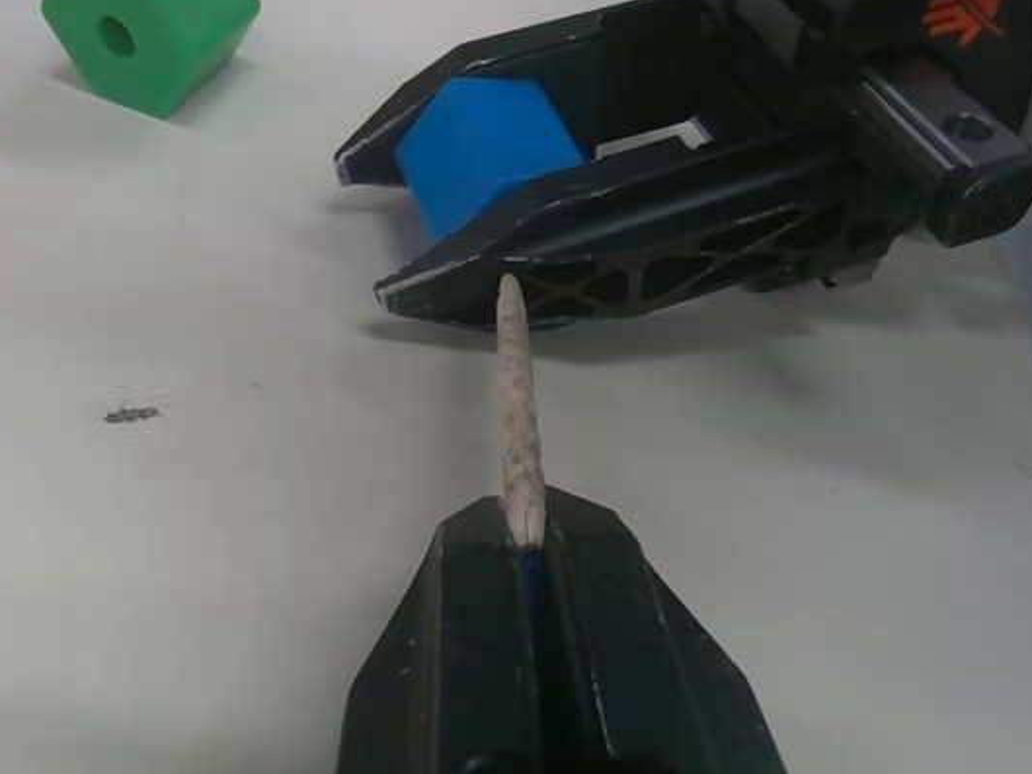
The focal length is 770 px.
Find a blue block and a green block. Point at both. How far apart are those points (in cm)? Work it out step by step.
Blue block: at (486, 135), depth ≈ 12.4 cm
Green block: at (145, 39), depth ≈ 14.5 cm
Difference across the image ≈ 6.9 cm
Depth difference = 14.5 - 12.4 = 2.1 cm
Straight-line distance = √(difference across the image² + depth difference²) = √(6.9² + 2.1²) = 7.2 cm
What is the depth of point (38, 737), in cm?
9.5
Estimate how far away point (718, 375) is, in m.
0.146
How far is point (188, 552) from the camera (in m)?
0.112
